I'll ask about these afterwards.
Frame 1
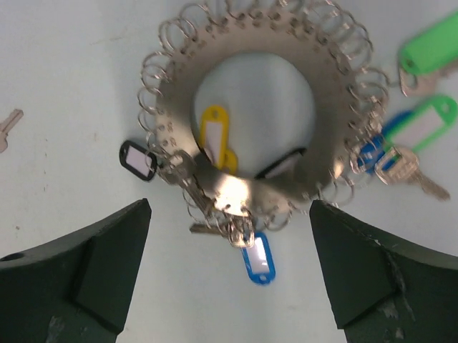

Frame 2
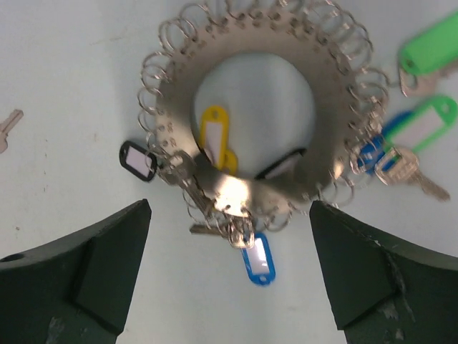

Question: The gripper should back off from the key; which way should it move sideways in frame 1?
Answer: right

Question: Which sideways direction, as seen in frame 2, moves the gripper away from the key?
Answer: right

